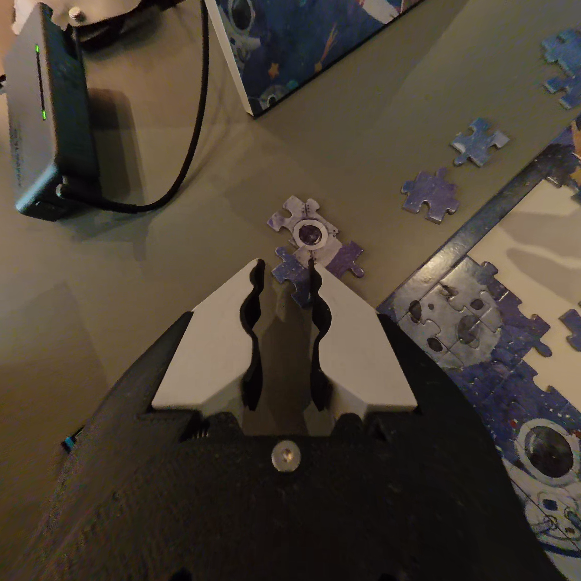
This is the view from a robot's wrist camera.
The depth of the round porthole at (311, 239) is 16 centimeters.
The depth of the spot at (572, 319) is 15 centimeters.
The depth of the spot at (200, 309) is 10 centimeters.
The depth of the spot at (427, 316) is 15 centimeters.
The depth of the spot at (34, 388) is 14 centimeters.
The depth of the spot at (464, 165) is 17 centimeters.
